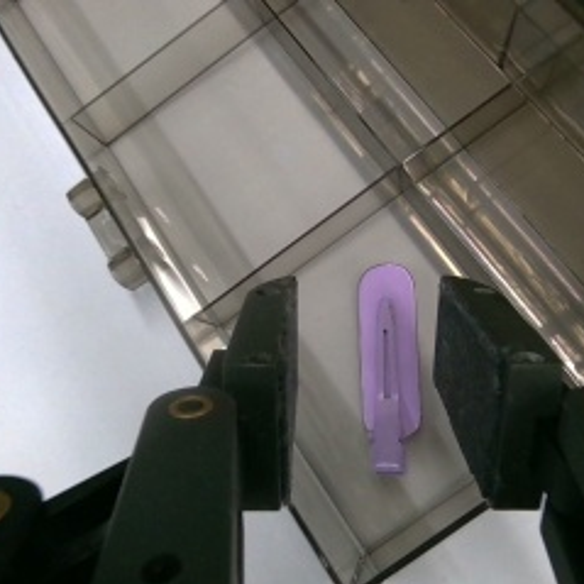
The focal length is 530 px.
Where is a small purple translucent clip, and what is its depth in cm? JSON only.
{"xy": [389, 375], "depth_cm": 13.5}
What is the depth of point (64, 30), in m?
0.180
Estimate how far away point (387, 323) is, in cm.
13.8
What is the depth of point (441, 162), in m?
0.148
